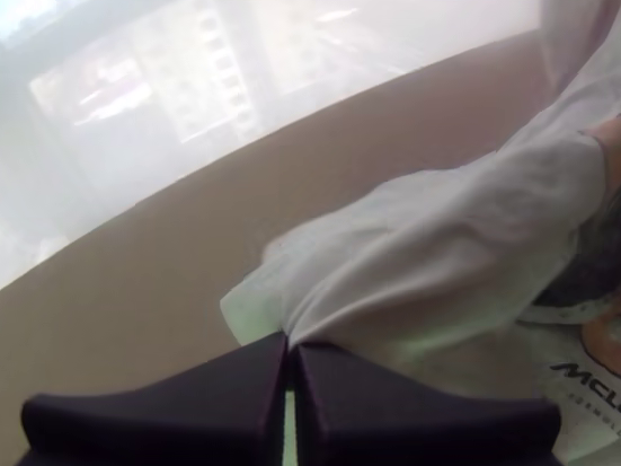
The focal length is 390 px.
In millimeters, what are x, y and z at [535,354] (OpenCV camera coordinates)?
(116, 61, 168)

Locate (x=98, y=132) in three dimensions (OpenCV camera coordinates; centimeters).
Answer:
(-27.3, -13.2, 43.9)

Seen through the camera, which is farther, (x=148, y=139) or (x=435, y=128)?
(x=148, y=139)

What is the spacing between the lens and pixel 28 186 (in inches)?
17.20

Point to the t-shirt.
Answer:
(461, 246)

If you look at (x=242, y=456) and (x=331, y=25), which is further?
(x=331, y=25)

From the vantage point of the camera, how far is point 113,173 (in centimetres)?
48.3

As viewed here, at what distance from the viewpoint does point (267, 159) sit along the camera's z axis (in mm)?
347

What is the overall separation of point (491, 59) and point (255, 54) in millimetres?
293

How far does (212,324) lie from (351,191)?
0.141m

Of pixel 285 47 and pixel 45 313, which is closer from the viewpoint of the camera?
pixel 45 313

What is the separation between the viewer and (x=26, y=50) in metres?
0.325

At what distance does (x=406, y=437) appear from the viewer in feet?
0.125

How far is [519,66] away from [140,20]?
0.439m

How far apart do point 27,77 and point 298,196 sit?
1.195 ft

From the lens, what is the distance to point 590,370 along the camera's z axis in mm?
150

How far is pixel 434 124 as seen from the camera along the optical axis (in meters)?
0.330

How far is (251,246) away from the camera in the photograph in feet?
0.922
